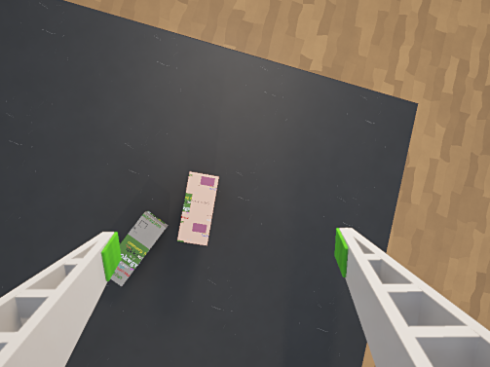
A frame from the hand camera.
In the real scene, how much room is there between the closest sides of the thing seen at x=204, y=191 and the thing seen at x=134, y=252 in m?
0.023
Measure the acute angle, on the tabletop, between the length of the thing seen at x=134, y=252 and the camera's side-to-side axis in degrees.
53
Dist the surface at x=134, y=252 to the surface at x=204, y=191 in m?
0.170
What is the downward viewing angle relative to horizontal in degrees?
83
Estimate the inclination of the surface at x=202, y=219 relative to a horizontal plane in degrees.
0
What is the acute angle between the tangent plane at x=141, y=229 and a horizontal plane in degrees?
0
